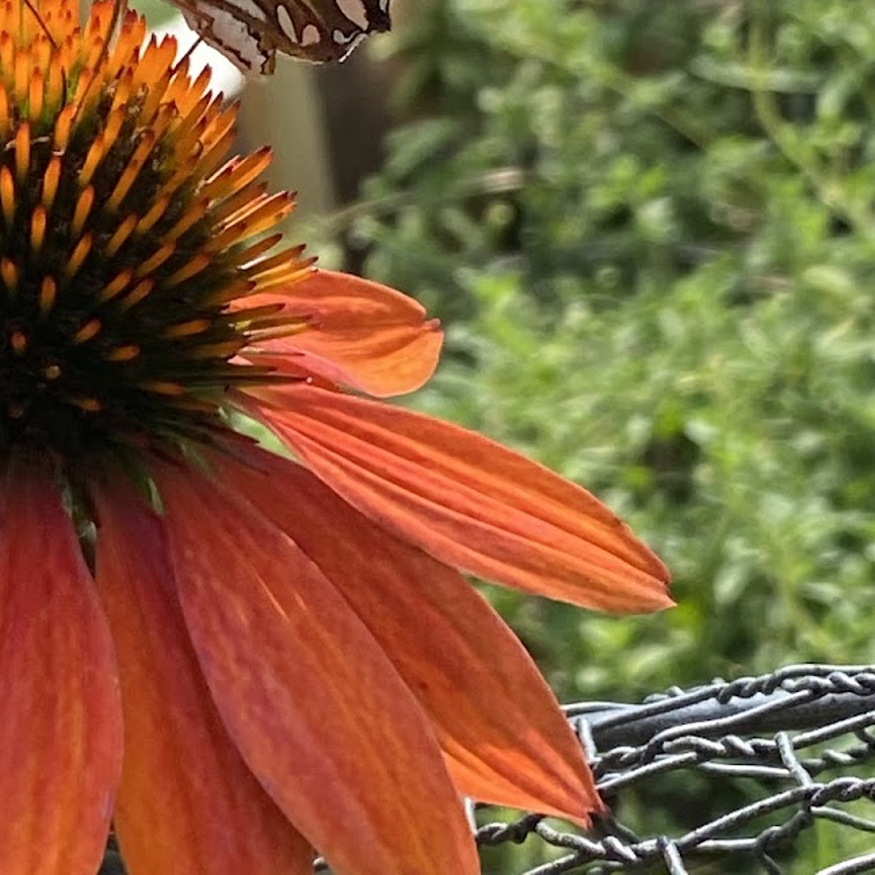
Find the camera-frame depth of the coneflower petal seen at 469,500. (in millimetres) 193
